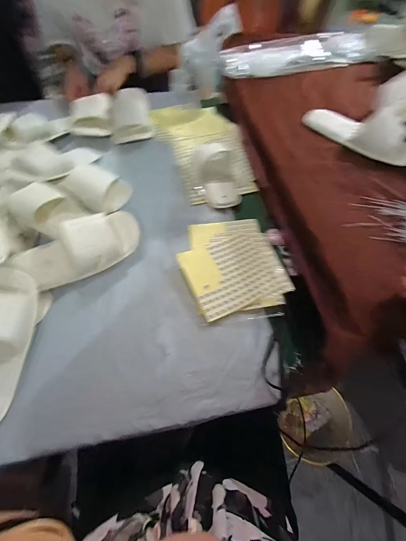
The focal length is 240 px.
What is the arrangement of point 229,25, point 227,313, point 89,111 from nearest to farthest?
point 227,313 → point 89,111 → point 229,25

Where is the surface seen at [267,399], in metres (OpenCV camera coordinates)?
(0.110, 0.221, 0.417)

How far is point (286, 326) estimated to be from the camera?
1.543 feet

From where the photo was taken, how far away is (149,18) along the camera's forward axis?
0.75 m

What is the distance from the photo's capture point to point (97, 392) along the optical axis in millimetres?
425

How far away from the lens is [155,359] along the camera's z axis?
0.44 meters

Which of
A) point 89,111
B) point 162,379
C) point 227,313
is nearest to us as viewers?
point 162,379

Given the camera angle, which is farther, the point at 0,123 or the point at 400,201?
the point at 0,123

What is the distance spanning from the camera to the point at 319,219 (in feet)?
1.70

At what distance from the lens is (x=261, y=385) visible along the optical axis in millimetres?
426

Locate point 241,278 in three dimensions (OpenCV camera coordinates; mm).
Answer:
(80, 17, 508)

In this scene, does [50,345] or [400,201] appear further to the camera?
[400,201]

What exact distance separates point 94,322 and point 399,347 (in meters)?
0.49

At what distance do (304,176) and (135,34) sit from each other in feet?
2.38

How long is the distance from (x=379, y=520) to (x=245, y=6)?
212.1cm

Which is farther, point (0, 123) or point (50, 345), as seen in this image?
point (0, 123)

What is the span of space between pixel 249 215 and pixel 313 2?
1510 millimetres

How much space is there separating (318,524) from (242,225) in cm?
103.3

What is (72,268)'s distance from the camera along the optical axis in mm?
475

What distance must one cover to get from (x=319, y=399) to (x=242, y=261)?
67.2 centimetres

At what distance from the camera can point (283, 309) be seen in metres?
0.47

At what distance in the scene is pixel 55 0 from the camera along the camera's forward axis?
705 millimetres

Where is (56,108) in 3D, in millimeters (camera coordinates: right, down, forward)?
(-450, -496, 740)
